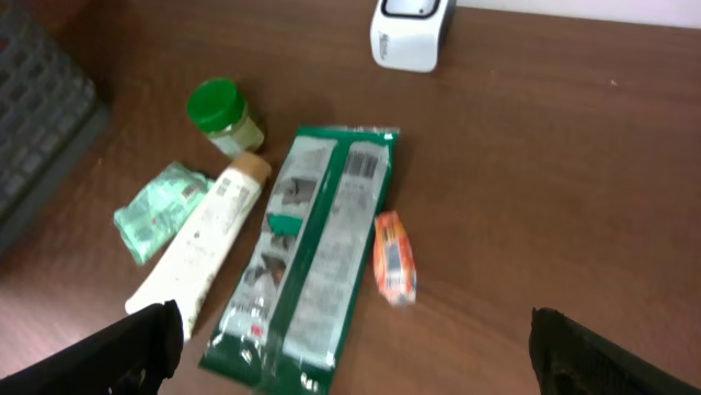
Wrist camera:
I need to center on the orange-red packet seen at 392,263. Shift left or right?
Right
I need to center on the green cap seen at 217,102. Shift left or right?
Left
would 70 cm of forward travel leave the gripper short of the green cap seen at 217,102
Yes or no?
No
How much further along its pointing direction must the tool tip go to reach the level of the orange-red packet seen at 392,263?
Approximately 0.187 m
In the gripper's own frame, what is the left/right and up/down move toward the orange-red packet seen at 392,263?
Right: 0.038 m; down: 0.112 m
